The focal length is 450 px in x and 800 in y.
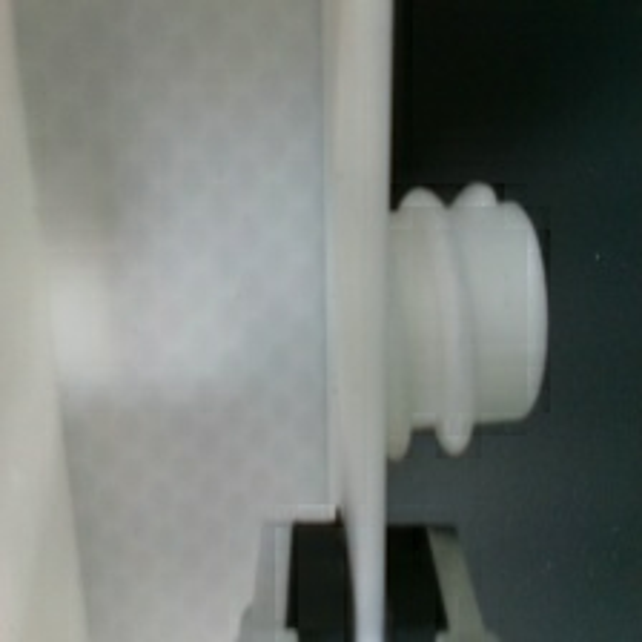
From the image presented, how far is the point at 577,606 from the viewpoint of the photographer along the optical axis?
13.1 cm

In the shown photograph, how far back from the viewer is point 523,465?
0.121m

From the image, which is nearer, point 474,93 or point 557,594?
point 474,93

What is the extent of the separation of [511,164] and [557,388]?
3.7 centimetres

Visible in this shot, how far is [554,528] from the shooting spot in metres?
0.126

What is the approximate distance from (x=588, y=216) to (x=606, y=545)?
0.056 m

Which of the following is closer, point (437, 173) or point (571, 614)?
point (437, 173)

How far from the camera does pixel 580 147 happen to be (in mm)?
108

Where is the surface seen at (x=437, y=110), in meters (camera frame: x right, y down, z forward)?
(0.025, -0.026, 0.103)

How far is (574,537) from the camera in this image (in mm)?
127

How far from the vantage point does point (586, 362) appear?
11.8cm

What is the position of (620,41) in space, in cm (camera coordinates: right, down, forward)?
(6.8, -3.6, 10.5)

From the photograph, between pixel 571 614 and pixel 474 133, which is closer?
pixel 474 133

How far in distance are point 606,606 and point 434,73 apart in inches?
4.03

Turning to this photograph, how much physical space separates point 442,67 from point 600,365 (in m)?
0.062

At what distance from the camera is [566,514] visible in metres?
0.126

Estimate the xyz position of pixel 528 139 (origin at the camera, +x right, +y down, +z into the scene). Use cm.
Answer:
(4.8, -2.3, 10.6)

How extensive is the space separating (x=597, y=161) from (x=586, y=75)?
0.012 metres

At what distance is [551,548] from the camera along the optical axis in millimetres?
127

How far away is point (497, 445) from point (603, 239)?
0.127ft

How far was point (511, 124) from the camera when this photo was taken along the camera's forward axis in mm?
105
